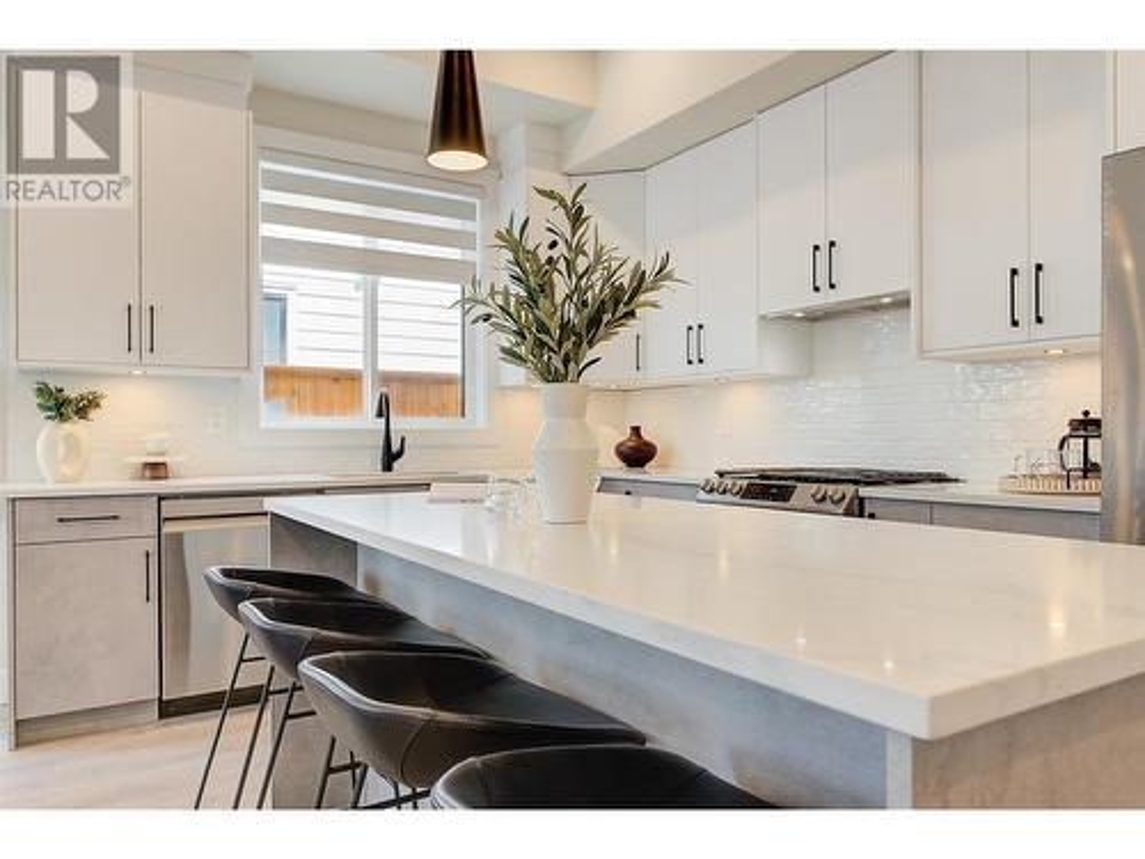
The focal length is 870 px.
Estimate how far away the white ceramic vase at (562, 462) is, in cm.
196.1
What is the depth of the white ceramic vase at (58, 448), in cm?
352.7
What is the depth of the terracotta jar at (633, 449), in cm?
486.3
